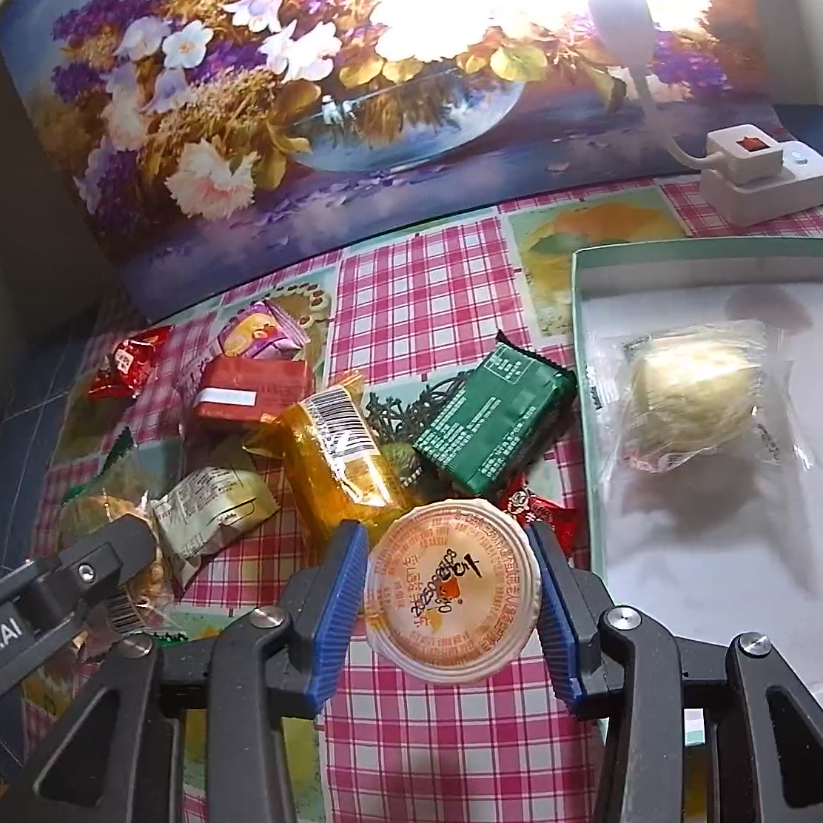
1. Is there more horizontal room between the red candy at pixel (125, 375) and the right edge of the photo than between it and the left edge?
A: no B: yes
B
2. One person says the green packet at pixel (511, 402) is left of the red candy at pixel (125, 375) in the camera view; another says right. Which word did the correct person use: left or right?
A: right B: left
A
